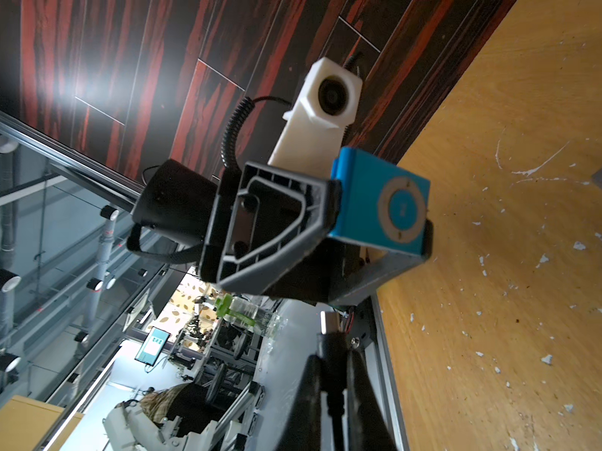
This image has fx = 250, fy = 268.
As far as I can tell, the spot at pixel (x=500, y=233) is 24.6 cm from the camera.
The depth of the spot at pixel (x=256, y=274) is 10.5 cm.
Going straight from the spot at pixel (x=500, y=233) to the spot at pixel (x=256, y=274) covers 27.0 cm.
Between the spot at pixel (x=461, y=316) and the spot at pixel (x=359, y=49), the one lying at greater depth is the spot at pixel (x=359, y=49).
